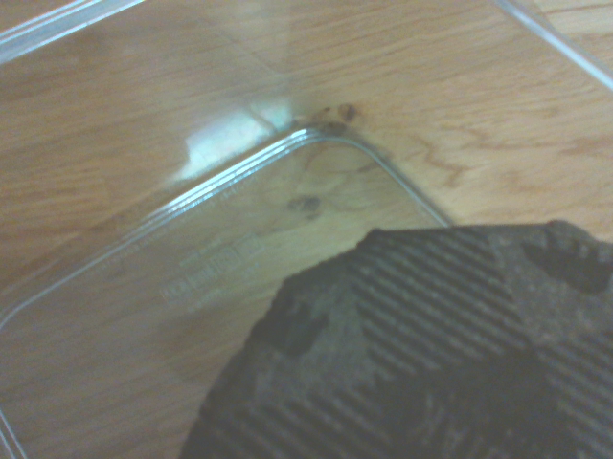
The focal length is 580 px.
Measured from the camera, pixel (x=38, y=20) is 28 centimeters away.
